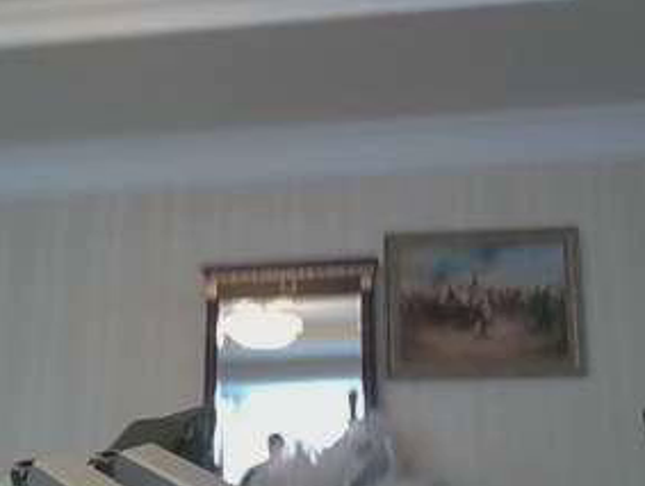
If you measured from the camera, would point x=64, y=405 or point x=393, y=62 be closer?
=> Point x=393, y=62
If you measured from the camera, would point x=17, y=293 or point x=247, y=44 be closer?
=> Point x=247, y=44
Let me know the depth of point x=340, y=405. [metres]
=> 3.61 m
